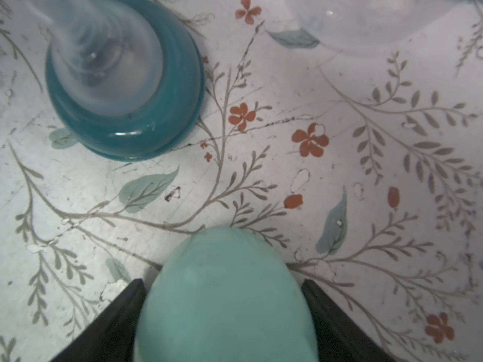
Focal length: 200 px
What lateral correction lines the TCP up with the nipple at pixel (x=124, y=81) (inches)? Left: 1.5 inches
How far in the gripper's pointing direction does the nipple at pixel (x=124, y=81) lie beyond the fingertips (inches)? 0.9 inches
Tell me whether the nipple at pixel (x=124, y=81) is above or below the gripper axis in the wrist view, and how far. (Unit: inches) Up: 3.3 inches
